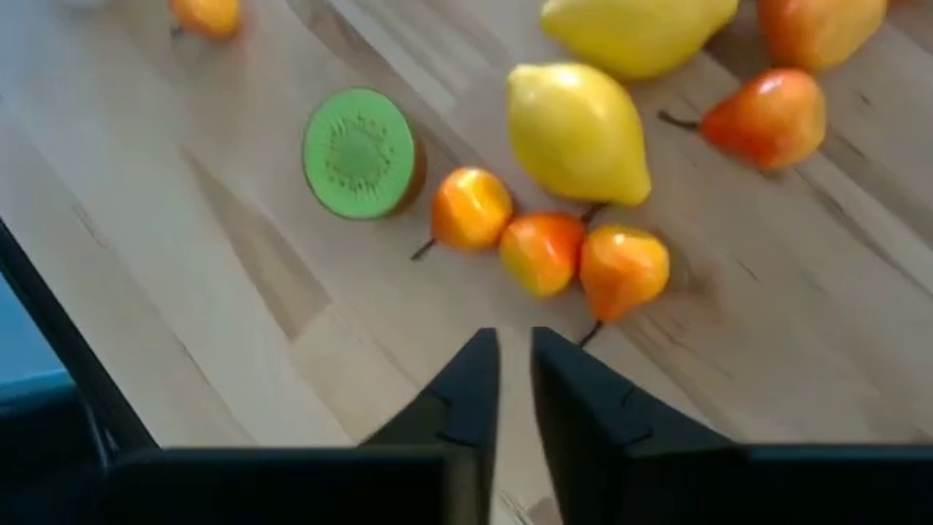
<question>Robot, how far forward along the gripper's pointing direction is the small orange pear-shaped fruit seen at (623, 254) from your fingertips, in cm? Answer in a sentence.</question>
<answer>Moving straight along its axis, the tool tip reaches the level of the small orange pear-shaped fruit seen at (623, 254) after 5.5 cm.</answer>
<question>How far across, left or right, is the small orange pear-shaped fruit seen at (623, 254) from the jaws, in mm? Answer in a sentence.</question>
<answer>The side offset from the fingertips to the small orange pear-shaped fruit seen at (623, 254) works out to 39 mm to the right.</answer>
